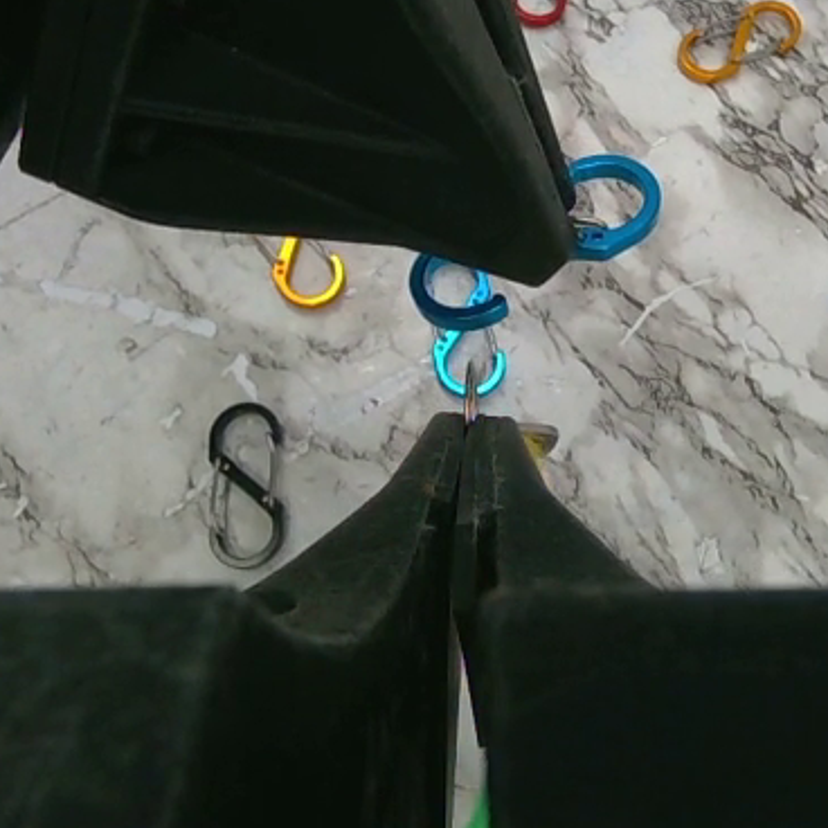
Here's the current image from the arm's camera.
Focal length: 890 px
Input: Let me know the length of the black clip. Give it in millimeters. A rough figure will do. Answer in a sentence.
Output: That's around 51 millimetres.
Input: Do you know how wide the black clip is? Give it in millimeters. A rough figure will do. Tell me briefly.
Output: 19 millimetres or so.
